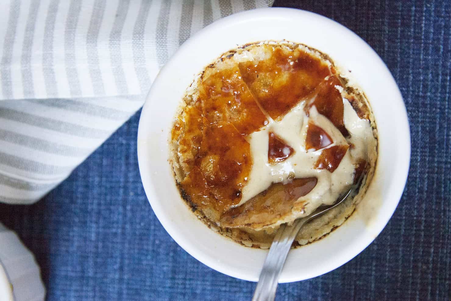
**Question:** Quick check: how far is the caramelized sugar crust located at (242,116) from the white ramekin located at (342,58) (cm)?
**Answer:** 4.3 cm

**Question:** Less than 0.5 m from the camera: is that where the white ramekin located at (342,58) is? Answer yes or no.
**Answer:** Yes

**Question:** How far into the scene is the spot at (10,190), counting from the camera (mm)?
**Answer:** 274 mm

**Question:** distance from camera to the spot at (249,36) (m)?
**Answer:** 0.231 m

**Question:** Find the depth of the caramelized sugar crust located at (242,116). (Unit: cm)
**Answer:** 24.1 cm

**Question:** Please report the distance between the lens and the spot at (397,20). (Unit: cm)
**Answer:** 26.5 cm

